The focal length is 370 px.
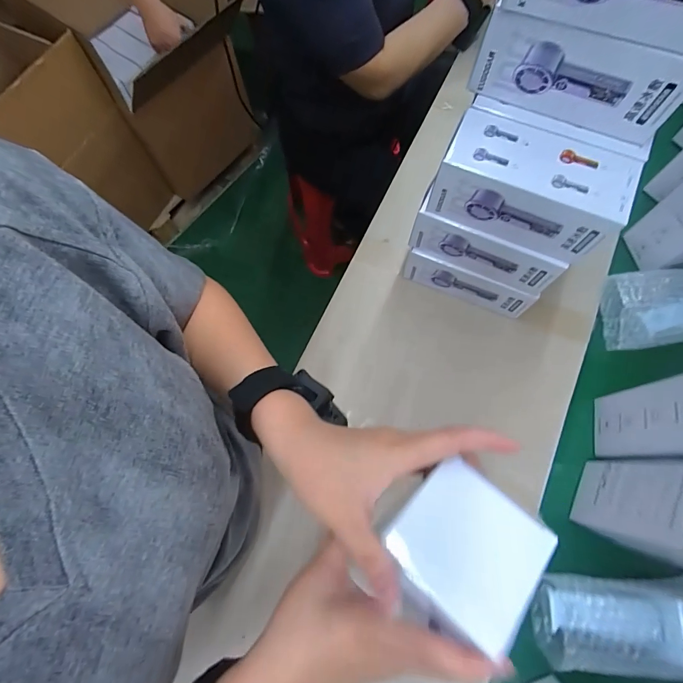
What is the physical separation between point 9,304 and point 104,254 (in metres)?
0.051

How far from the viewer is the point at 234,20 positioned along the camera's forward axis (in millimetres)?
852

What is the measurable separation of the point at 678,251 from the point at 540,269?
230 mm

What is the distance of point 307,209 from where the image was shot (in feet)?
4.326

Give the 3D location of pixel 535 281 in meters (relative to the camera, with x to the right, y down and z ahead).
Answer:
(0.219, -0.067, 0.421)

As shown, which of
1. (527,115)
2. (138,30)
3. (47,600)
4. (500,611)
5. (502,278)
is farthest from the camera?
(138,30)

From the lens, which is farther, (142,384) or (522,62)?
(522,62)

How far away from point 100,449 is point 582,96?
43.0cm

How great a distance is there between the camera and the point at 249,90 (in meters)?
0.957

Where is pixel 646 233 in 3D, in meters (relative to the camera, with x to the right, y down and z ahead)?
(0.411, -0.145, 0.504)

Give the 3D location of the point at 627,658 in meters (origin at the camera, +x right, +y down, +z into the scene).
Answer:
(0.267, 0.296, 0.349)

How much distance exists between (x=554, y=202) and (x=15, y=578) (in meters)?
0.415

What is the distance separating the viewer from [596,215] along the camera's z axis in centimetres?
31.6

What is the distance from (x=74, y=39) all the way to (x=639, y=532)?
4.489ft

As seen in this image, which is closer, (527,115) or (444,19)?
(527,115)

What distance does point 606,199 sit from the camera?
1.040ft

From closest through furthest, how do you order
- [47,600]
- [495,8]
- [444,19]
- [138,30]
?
[47,600] → [495,8] → [444,19] → [138,30]

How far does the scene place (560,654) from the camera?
0.361 m

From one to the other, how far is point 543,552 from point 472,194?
294 mm

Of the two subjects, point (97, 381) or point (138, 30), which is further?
point (138, 30)

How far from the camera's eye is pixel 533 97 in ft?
1.099

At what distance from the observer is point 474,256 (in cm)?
43.0

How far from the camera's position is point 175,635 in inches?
7.87
